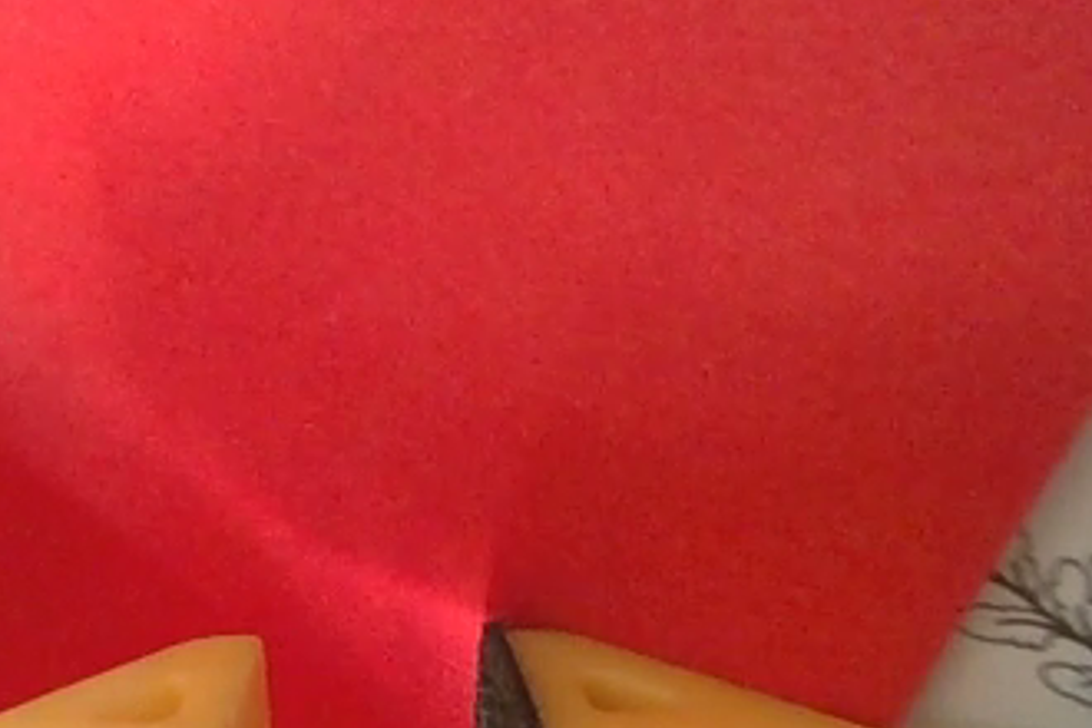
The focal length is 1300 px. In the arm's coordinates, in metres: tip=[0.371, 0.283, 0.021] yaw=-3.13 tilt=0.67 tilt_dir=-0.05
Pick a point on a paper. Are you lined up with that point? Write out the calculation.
Paper: pixel (557, 1)
Spot straight below the gripper: (426, 648)
Offset right in the picture ≈ 0.009 m
Offset up in the picture ≈ 0.051 m
Picture right, in the arm's axes = (cos(yaw), sin(yaw)) = (cos(-3.13), sin(-3.13)) = (-1.000, -0.012)
Picture up, in the arm's axes = (-sin(yaw), cos(yaw)) = (0.012, -1.000)
Move = offset right × picture right + offset up × picture up = 0.009 × (-1.000, -0.012) + 0.051 × (0.012, -1.000) = (-0.008, -0.051) m
Goal = tip + move = (0.371, 0.283) + (-0.008, -0.051) = (0.363, 0.232) m
Length of the move = √((-0.008)² + (-0.051)²) = 0.052 m
Lined up (within 0.02 m)? 0.052 ≥ 0.02, so no
